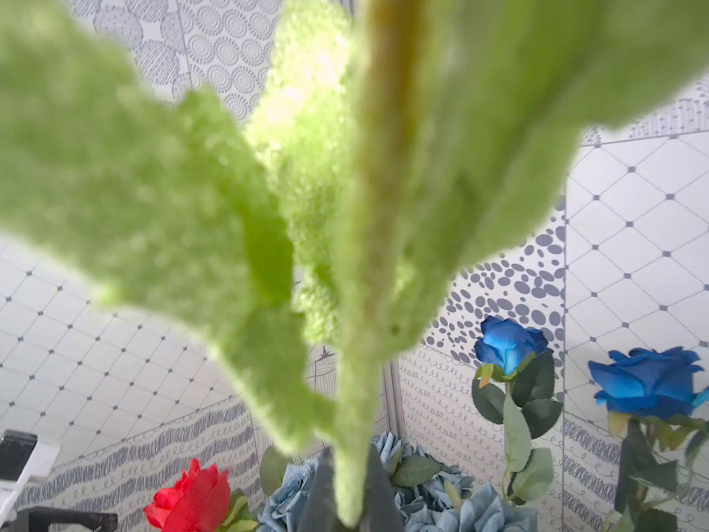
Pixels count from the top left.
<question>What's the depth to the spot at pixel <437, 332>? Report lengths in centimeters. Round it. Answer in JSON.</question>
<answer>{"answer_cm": 72}</answer>
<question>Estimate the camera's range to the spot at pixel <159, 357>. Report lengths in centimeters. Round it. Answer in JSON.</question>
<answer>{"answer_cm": 60}</answer>
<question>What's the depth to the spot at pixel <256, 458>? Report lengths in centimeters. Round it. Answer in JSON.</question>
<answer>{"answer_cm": 72}</answer>
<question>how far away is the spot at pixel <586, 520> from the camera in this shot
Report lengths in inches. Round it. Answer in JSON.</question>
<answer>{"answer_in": 21}</answer>
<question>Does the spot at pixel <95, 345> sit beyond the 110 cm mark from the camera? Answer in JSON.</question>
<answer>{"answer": false}</answer>
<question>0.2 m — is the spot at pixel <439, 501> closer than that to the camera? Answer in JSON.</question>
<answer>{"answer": false}</answer>
